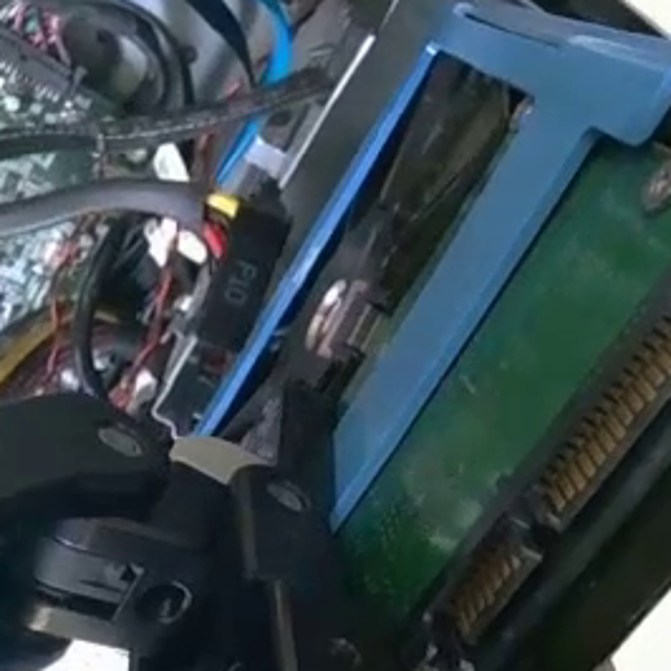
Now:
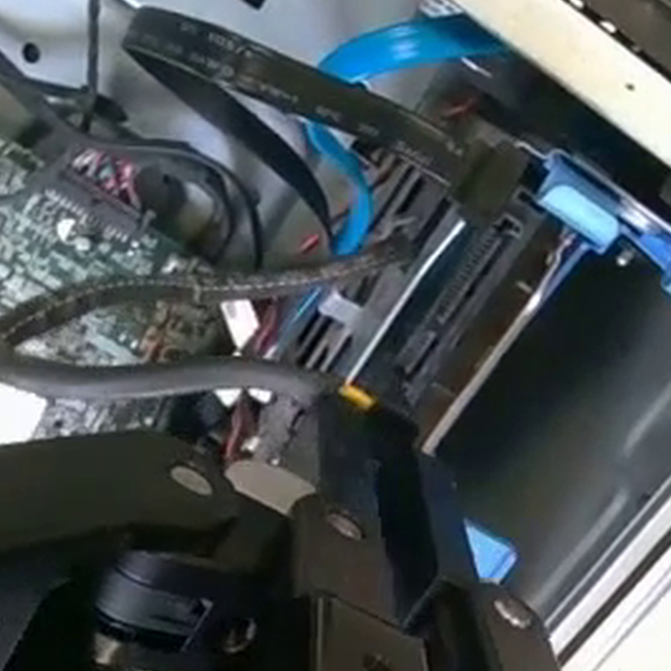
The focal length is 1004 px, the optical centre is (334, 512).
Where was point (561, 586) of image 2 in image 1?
hidden
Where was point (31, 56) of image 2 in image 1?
out of view
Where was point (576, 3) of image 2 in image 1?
out of view
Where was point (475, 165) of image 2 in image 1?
out of view
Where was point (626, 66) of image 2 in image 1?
out of view
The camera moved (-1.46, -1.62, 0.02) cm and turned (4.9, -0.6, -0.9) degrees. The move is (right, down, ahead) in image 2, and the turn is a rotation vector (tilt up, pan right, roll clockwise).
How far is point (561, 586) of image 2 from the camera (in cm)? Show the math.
In image 1: hidden, so can't triangulate
Depth ~ 23.4 cm
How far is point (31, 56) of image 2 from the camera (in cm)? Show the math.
In image 1: out of view, so can't triangulate
Depth ~ 32.3 cm
